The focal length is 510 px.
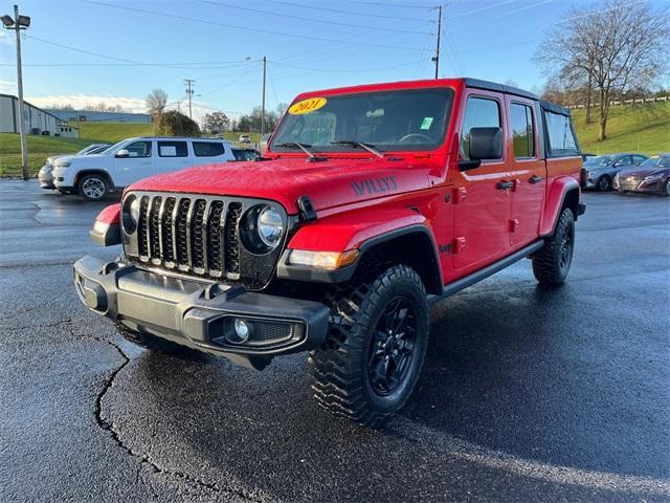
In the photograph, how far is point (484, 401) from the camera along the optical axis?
322cm

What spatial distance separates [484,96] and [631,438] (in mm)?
2595

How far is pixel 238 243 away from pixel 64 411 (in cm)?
153

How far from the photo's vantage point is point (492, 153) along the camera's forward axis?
346 cm

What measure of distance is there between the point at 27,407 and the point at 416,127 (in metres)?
3.13

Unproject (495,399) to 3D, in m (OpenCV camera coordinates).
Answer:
(1.02, 0.94, 3.26)

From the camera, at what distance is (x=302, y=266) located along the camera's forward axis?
2.46 meters

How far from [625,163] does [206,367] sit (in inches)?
868

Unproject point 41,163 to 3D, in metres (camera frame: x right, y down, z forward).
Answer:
(-15.95, -4.75, 27.78)

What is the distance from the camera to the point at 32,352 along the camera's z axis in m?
3.84

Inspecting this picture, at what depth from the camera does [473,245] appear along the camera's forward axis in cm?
393

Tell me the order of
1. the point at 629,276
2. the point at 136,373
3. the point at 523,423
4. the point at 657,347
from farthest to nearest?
the point at 629,276, the point at 657,347, the point at 136,373, the point at 523,423

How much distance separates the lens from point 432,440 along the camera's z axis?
280 cm

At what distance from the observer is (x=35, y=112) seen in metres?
79.0

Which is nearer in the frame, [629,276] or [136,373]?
[136,373]

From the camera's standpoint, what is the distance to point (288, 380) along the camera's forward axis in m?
3.47

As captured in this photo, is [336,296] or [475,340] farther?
[475,340]

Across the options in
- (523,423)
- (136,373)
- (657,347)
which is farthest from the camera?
(657,347)

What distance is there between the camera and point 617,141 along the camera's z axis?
165 ft

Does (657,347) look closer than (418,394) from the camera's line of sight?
No

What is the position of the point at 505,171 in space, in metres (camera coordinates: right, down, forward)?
(1.42, -0.67, 4.26)

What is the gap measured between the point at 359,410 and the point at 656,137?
55880 mm

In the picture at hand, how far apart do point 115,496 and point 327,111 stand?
3.11m
